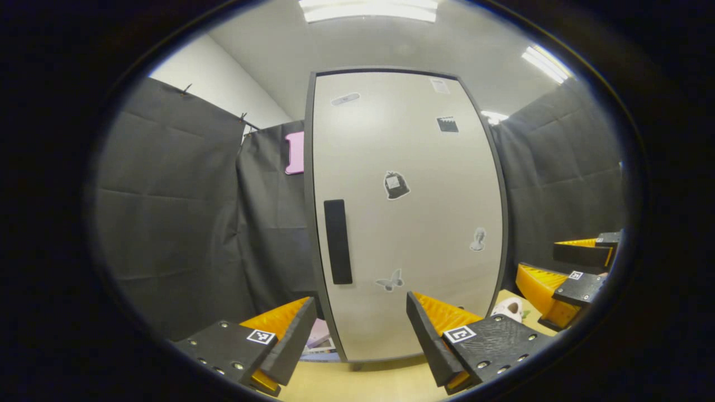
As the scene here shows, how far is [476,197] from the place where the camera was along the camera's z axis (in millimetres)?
295

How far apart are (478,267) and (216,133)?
1.423 m

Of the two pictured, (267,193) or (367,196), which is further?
(267,193)

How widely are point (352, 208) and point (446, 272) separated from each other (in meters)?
0.225

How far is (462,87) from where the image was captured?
0.319m

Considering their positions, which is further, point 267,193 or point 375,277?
point 267,193

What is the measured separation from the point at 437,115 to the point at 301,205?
0.868 metres

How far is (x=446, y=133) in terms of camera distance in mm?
308

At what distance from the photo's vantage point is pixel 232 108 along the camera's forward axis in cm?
126.8

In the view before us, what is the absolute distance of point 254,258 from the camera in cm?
89.7

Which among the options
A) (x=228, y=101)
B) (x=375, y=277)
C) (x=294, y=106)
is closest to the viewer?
(x=375, y=277)

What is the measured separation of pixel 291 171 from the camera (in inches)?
41.23

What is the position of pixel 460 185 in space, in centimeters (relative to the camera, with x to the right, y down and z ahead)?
(19.8, -3.9, 29.8)

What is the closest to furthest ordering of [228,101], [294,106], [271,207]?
[271,207] < [228,101] < [294,106]

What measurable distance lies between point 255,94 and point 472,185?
2610 millimetres

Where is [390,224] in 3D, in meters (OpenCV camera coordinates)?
(0.056, 0.041, 0.294)

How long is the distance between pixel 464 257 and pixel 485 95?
2912mm

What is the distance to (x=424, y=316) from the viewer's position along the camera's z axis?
9.2 centimetres

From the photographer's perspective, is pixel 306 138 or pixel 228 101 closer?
pixel 306 138

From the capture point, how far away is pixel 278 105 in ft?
7.638

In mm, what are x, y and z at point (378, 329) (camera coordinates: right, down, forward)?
(45, 297, 281)

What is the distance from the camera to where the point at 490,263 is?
28.1 centimetres

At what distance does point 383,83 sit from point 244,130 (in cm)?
130.0
